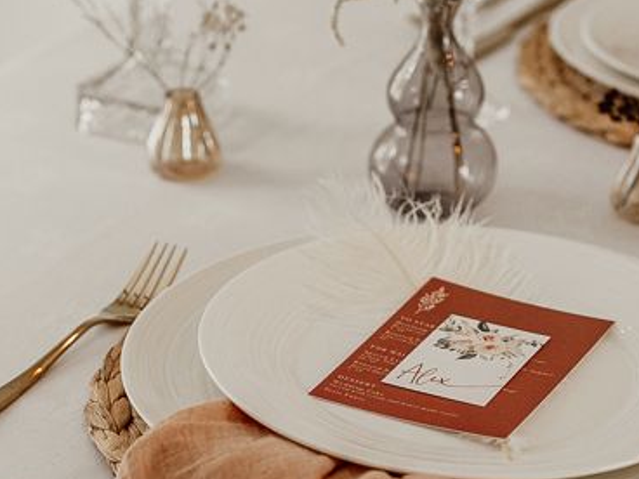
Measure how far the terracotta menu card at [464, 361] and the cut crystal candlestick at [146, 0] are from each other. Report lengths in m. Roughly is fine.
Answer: 0.6 m
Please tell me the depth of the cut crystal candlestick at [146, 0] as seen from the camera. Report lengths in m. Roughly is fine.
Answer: 1.7 m
